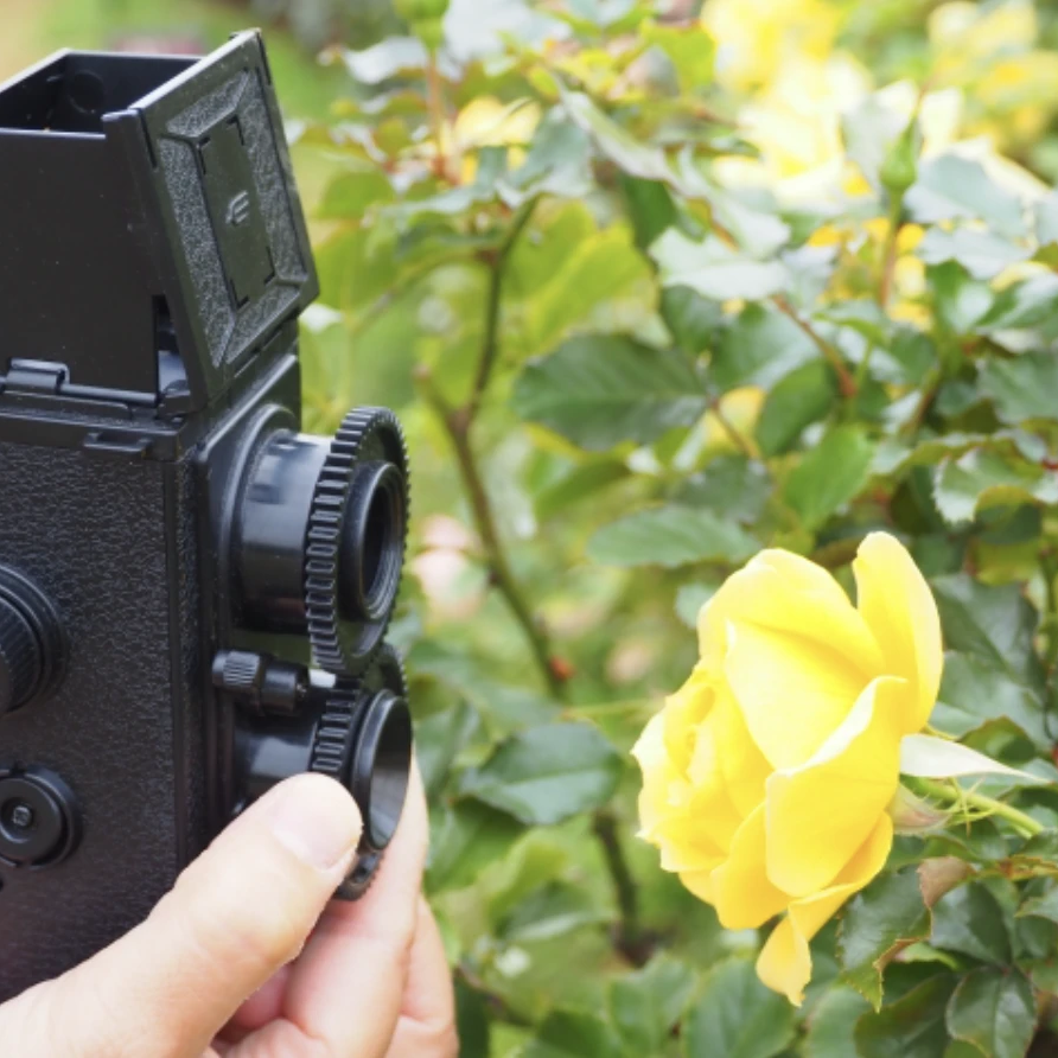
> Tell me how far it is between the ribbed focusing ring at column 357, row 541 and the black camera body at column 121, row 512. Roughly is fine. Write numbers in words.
Thirty-nine millimetres.
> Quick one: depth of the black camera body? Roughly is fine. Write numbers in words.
Three hundred seventy-six millimetres.
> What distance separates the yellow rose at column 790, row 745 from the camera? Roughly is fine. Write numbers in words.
Three hundred thirty-seven millimetres.
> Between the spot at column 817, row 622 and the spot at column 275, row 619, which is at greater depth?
The spot at column 275, row 619.
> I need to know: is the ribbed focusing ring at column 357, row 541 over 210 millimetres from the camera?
Yes.
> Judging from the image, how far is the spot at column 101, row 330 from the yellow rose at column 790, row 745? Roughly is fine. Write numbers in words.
One hundred twenty-four millimetres.
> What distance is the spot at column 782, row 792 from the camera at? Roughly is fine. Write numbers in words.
Three hundred twenty-seven millimetres.
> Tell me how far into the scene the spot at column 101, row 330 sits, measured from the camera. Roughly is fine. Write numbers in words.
Three hundred seventy millimetres.
